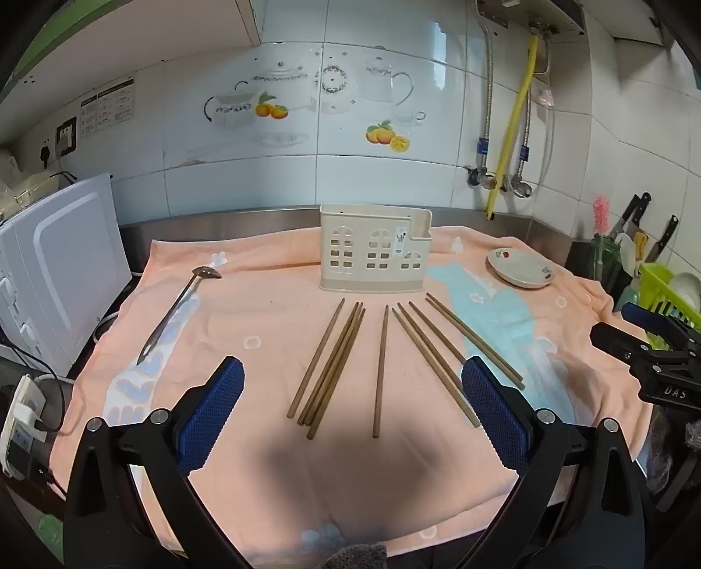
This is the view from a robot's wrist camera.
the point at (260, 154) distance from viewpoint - 472 millimetres
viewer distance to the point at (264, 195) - 519 millimetres
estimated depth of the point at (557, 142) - 523 millimetres
